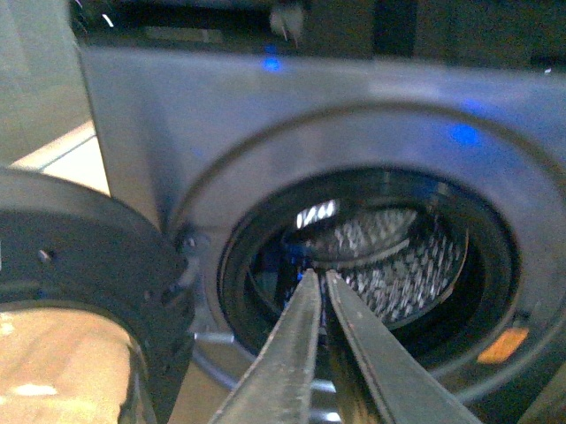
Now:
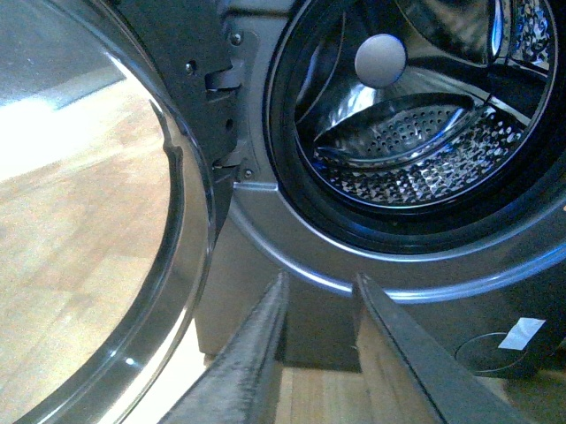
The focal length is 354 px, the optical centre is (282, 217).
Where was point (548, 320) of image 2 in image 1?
out of view
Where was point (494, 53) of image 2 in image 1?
hidden
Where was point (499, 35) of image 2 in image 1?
hidden
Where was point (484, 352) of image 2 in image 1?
out of view
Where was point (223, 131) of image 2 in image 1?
[180, 319]
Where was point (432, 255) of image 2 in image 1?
hidden
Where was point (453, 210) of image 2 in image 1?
hidden
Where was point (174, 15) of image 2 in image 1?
[132, 274]
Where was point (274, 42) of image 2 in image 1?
[224, 243]
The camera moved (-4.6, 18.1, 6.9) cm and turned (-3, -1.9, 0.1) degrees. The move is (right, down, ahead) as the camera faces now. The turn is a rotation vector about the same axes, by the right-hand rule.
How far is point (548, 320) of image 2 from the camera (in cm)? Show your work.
In image 1: out of view, so can't triangulate
Depth ≈ 52.2 cm
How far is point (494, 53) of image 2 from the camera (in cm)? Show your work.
In image 1: hidden, so can't triangulate
Depth ≈ 70.3 cm
